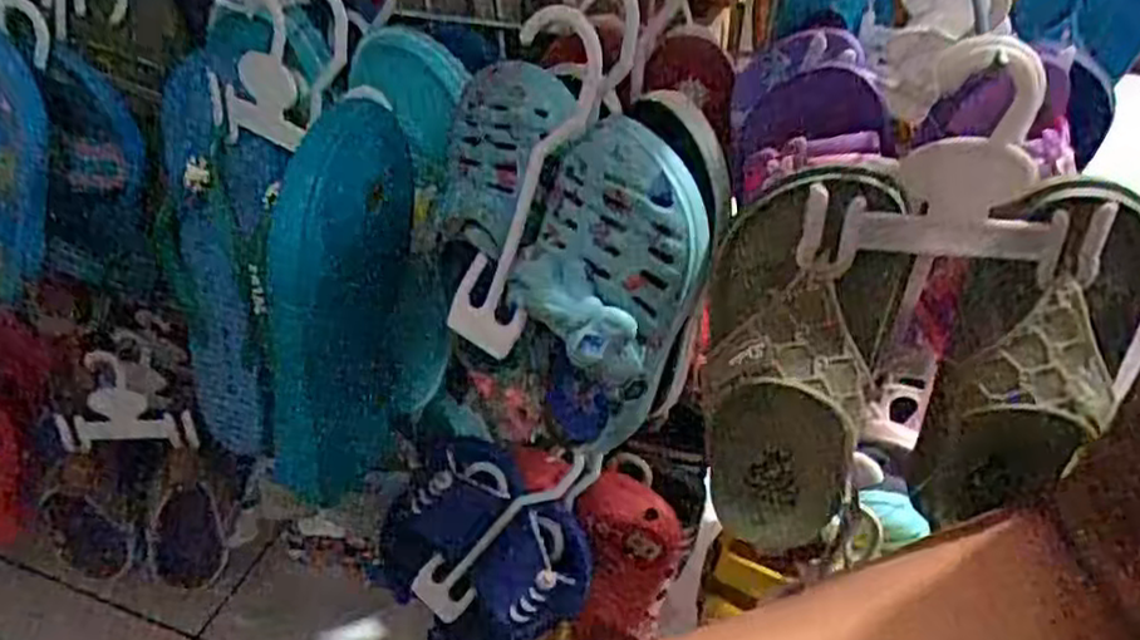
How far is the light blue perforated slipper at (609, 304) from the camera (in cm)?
41.1
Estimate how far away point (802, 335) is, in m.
0.336
